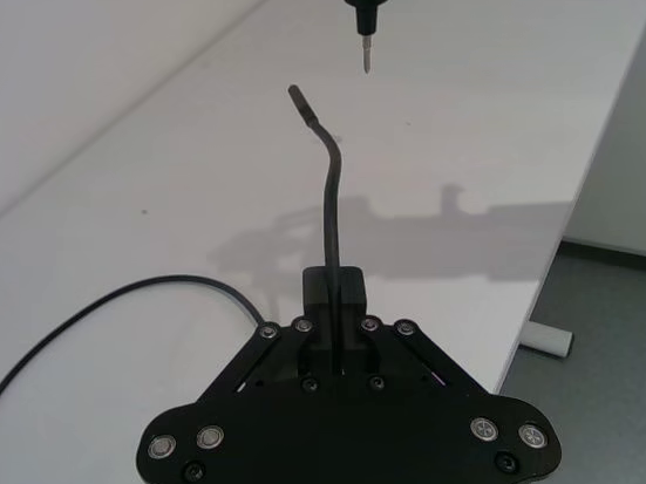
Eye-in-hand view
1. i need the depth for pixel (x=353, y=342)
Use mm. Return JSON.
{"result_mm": 145}
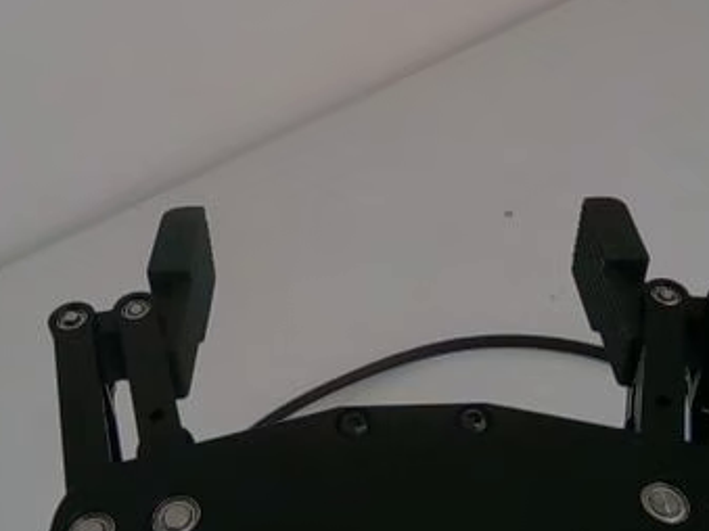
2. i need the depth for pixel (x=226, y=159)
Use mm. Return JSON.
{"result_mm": 547}
